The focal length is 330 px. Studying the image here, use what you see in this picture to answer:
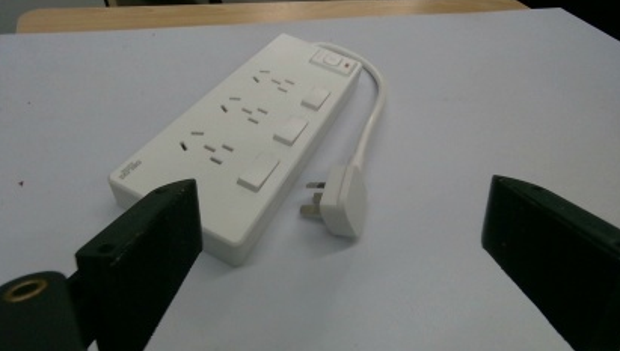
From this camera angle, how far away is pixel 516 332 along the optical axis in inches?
7.33

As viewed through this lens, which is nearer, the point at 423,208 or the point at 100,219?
the point at 100,219

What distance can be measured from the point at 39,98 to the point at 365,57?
0.978 ft

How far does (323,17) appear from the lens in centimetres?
45.2

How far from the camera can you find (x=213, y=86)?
11.24 inches

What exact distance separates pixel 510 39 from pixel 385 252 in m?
0.416

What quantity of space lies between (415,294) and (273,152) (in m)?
0.121

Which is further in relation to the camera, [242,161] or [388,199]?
[388,199]

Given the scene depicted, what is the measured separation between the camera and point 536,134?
1.047 ft

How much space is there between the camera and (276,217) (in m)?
0.210

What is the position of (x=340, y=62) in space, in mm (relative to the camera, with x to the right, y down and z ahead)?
(27, -102, 293)

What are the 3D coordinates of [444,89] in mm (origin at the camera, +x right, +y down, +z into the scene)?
(141, -90, 343)

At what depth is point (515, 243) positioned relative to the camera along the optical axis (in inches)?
3.30

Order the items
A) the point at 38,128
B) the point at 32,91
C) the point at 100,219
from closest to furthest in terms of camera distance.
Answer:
the point at 100,219
the point at 38,128
the point at 32,91

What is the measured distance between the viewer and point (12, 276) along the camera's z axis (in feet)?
0.533

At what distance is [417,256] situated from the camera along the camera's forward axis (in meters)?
0.208

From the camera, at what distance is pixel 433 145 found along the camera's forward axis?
282mm

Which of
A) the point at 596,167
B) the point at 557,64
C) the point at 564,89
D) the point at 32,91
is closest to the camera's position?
the point at 32,91

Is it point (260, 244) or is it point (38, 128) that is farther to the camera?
point (38, 128)

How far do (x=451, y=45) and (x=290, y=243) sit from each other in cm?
35.4

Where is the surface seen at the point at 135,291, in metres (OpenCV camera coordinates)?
(-0.036, 0.024, 0.066)

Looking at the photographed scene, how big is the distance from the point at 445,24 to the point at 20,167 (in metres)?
0.493

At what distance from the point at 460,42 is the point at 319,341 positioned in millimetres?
410
